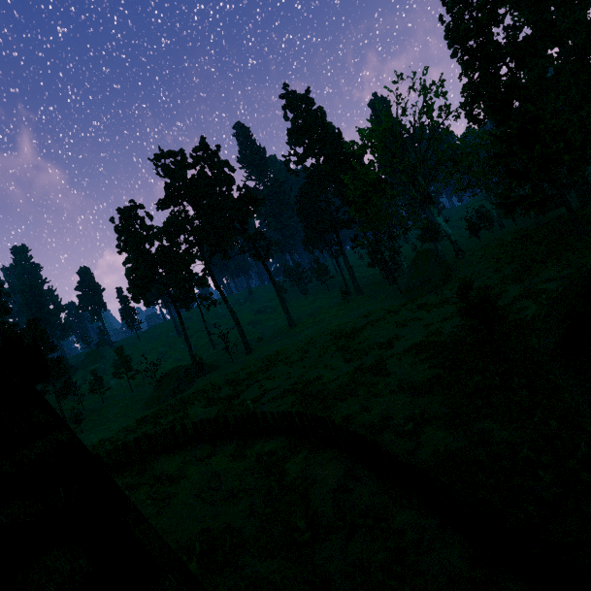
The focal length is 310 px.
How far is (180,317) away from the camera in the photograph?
169ft

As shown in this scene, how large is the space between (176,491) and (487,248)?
122ft

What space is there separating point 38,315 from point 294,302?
206 ft

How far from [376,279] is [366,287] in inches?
149

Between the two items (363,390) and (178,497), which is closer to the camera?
(178,497)

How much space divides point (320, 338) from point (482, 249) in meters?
21.4

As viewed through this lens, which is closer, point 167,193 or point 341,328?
point 341,328

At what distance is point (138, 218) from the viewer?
4962 centimetres

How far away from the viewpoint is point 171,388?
38610 mm

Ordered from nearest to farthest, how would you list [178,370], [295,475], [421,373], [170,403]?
[295,475]
[421,373]
[170,403]
[178,370]

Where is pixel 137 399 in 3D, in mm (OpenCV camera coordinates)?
(-24363, 16013, 47874)

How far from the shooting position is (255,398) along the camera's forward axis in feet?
73.3

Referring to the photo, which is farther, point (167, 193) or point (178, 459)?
point (167, 193)

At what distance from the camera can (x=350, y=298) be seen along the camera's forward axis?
61.5 m

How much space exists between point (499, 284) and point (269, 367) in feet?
72.5

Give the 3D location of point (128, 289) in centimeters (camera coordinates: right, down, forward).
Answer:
(-2568, -89, 4762)

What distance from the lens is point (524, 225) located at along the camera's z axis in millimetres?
35044

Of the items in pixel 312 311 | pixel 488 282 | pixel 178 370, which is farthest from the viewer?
pixel 312 311

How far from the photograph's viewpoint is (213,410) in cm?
2003

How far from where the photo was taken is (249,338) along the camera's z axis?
2538 inches

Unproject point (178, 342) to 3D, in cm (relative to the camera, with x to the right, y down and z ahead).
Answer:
(-2988, 1188, 7904)

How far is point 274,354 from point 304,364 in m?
10.6

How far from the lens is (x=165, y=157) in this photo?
4918 centimetres
